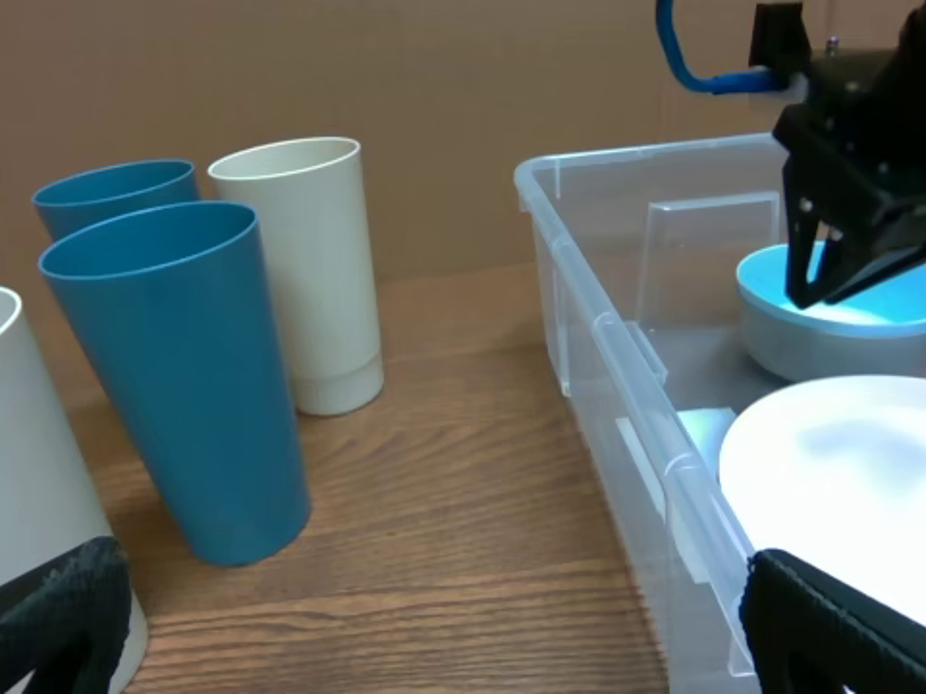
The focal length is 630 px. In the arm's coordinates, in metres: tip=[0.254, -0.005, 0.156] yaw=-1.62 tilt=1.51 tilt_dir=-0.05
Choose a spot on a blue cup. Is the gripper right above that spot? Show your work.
Blue cup: pixel (155, 276)
Spot straight below the gripper: below the image
Error right in the image: about -0.105 m
Error up in the image: about 0.148 m
Image right, in the arm's axes = (cos(yaw), sin(yaw)) = (cos(-1.62), sin(-1.62)) = (-0.049, -0.999)
Image up, in the arm's axes = (-sin(yaw), cos(yaw)) = (0.999, -0.049)
Move = error right * image right + error up * image up = -0.105 * (-0.049, -0.999) + 0.148 * (0.999, -0.049) = (0.153, 0.098) m
Target = tip + move = (0.254, -0.005) + (0.153, 0.098) = (0.407, 0.093) m
Length of the move = sqrt(0.153^2 + 0.098^2) = 0.182 m
Lined up (within 0.02 m)? 0.182 >= 0.02, so no
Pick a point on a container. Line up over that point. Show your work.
Container: pixel (656, 213)
Spot straight below the gripper: below the image
Error right in the image: about 0.146 m
Error up in the image: about 0.359 m
Image right, in the arm's axes = (cos(yaw), sin(yaw)) = (cos(-1.62), sin(-1.62)) = (-0.049, -0.999)
Image up, in the arm's axes = (-sin(yaw), cos(yaw)) = (0.999, -0.049)
Move = error right * image right + error up * image up = 0.146 * (-0.049, -0.999) + 0.359 * (0.999, -0.049) = (0.351, -0.163) m
Target = tip + move = (0.254, -0.005) + (0.351, -0.163) = (0.605, -0.168) m
Length of the move = sqrt(0.351^2 + (-0.163)^2) = 0.387 m
Lined up to begin with (within 0.02 m)? 0.387 >= 0.02, so no
